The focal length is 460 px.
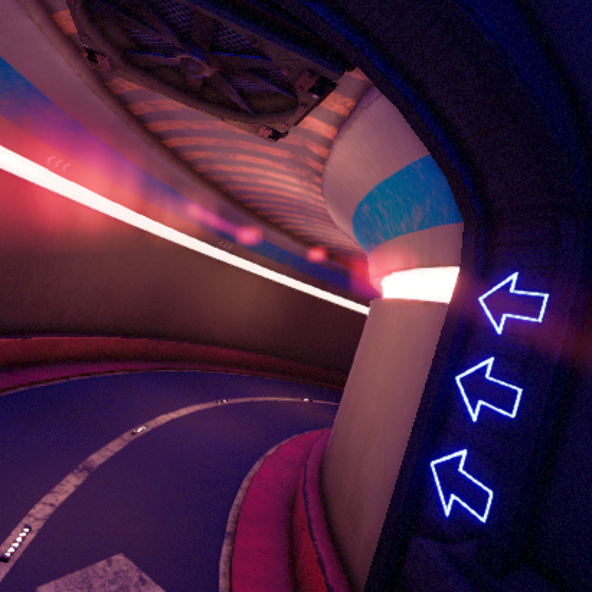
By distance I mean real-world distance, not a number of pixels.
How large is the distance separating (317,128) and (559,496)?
35.2 ft

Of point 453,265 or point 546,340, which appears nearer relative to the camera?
point 546,340

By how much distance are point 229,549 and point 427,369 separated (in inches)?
291

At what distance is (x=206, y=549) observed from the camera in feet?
41.3

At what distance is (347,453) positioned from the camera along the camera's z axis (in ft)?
44.0

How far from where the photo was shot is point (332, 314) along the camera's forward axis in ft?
151

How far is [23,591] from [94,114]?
14.1 metres

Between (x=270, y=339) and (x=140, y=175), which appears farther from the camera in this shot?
(x=270, y=339)

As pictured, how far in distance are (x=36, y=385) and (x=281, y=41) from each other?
1768 centimetres

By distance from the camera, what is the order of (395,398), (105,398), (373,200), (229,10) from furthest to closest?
(105,398) > (373,200) > (395,398) > (229,10)

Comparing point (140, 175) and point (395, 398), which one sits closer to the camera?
point (395, 398)

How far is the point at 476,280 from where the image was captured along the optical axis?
318 inches

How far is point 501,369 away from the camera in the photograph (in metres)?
7.16

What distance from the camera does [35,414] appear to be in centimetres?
1670

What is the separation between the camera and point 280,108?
453 inches

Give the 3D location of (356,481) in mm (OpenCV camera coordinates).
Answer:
(1478, 4485, 11998)

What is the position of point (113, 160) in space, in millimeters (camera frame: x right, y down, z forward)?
(-8397, -6291, 20395)

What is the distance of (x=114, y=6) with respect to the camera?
29.9ft

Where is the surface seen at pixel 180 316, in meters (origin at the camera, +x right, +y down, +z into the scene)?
(-8.16, 1.22, 32.74)

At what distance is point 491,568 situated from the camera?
6.13 meters

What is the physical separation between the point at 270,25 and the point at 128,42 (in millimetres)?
5202

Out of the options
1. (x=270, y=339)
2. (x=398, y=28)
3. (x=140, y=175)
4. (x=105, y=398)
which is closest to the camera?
(x=398, y=28)

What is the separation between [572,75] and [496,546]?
5.96 metres
